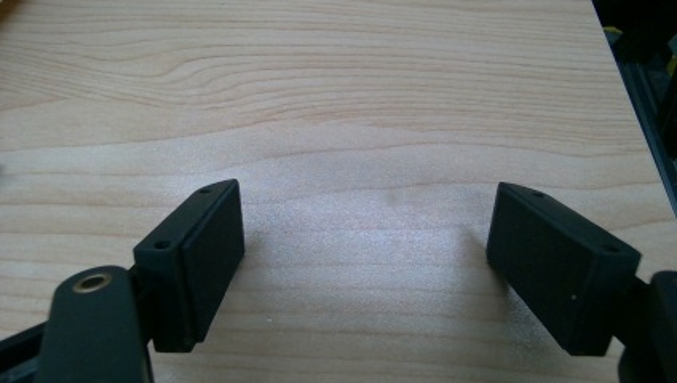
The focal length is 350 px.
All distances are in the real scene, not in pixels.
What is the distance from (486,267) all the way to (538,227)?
3.3cm

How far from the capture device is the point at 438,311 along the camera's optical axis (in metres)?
0.10

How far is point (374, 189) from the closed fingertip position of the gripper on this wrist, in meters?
0.01

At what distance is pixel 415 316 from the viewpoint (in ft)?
0.31

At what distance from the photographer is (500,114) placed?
0.13 m

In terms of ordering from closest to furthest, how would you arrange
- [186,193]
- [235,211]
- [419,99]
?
1. [235,211]
2. [186,193]
3. [419,99]

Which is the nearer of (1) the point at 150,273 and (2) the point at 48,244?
(1) the point at 150,273

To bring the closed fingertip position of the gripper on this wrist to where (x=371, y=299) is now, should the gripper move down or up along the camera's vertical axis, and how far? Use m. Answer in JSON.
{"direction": "down", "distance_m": 0.022}

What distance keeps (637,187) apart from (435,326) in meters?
0.09

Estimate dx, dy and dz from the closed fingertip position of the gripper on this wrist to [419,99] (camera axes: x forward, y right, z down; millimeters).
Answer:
(20, 22, -44)

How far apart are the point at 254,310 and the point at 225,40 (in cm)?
11.2

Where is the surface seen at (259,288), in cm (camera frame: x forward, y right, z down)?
(9.9, -2.2, 2.7)

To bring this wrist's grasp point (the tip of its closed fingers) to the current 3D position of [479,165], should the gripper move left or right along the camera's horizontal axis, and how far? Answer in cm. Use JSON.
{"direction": "right", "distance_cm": 4.0}

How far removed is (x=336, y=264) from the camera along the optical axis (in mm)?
102

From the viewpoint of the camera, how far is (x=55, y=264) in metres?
0.10

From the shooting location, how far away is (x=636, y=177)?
0.386 feet

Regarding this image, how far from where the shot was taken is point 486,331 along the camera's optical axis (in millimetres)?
94

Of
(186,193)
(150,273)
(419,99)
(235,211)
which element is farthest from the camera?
(419,99)

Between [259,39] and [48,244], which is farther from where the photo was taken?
[259,39]

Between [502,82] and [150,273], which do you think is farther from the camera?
[502,82]

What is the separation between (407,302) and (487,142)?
6.5cm

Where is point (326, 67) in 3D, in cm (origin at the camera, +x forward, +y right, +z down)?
(13.9, -0.4, -5.0)

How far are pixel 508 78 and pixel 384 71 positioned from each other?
5.0cm

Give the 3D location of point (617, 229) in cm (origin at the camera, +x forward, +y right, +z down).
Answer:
(10.9, 8.9, 1.2)

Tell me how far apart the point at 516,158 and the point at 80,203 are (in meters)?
0.15

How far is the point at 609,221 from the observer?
0.11 m

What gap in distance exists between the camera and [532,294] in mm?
76
